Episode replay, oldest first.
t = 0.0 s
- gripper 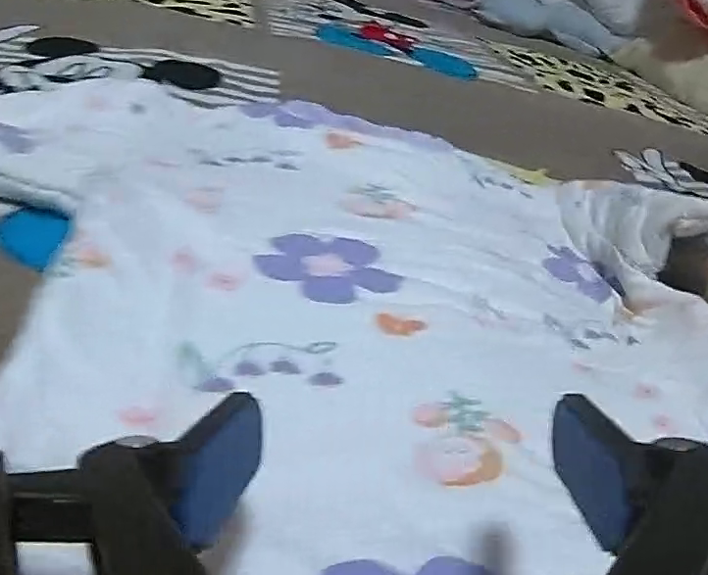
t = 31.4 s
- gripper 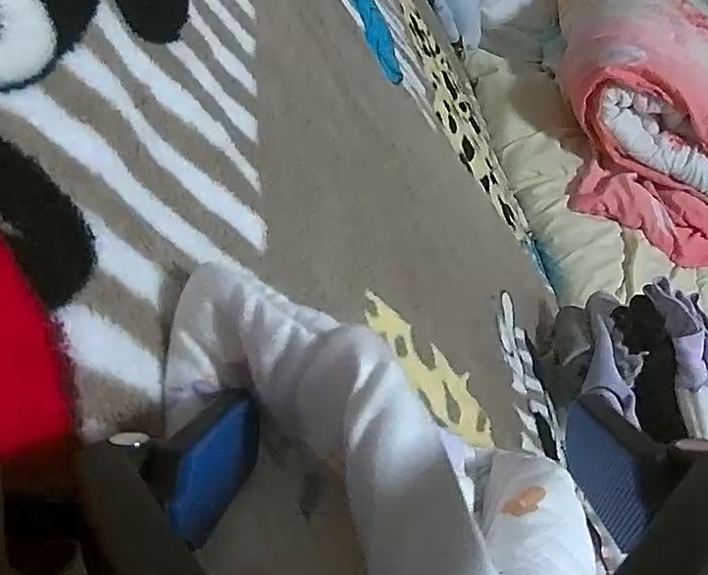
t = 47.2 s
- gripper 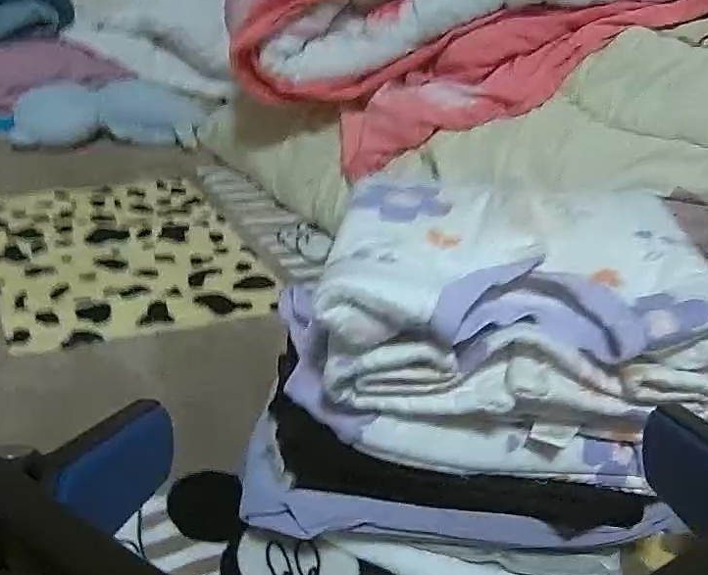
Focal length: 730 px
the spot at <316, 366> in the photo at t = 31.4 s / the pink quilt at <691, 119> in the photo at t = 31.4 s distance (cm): 93.5
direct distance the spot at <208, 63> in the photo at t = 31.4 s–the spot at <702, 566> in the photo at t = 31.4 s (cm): 21.3
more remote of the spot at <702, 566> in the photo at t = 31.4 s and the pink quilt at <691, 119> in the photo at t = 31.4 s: pink quilt at <691, 119> in the photo at t = 31.4 s
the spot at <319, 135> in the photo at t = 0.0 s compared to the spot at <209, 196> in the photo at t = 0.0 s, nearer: spot at <209, 196> in the photo at t = 0.0 s
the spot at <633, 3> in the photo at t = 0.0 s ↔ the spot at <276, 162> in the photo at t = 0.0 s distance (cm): 116.7
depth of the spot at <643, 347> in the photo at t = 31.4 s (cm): 59.9
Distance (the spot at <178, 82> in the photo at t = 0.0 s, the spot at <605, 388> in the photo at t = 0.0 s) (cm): 35.9
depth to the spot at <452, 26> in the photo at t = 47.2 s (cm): 70.2
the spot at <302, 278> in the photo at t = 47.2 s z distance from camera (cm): 70.6
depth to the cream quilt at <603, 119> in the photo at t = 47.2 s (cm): 68.5
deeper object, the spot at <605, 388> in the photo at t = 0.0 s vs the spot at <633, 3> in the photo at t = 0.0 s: spot at <633, 3> in the photo at t = 0.0 s
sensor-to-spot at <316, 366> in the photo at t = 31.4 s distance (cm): 14.1
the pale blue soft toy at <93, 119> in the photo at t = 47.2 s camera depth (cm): 88.7
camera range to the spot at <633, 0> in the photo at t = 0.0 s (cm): 126.6
